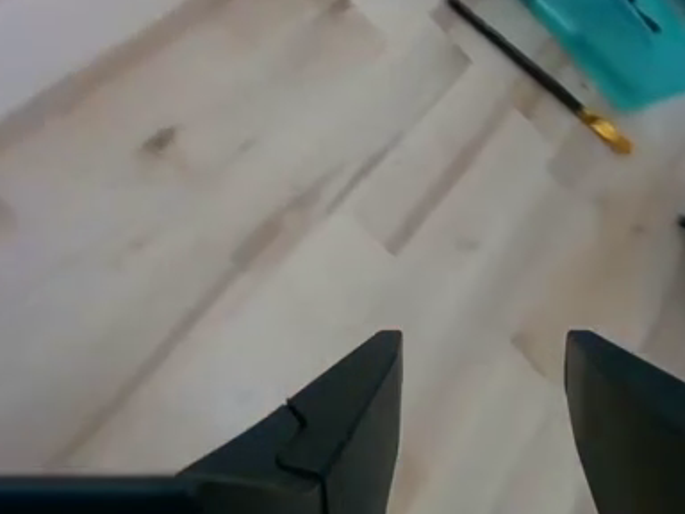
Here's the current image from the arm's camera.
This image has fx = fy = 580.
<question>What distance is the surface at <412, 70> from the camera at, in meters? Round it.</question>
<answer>I'd say 0.37 m.</answer>
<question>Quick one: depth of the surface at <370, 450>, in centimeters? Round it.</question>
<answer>Estimated at 8 cm.</answer>
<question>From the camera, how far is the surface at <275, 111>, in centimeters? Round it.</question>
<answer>33 cm.</answer>
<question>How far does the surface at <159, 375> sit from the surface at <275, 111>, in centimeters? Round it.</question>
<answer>About 15 cm, straight-line.</answer>
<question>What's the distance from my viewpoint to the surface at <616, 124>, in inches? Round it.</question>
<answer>17 in, roughly.</answer>
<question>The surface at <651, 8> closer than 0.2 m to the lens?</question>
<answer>No.</answer>
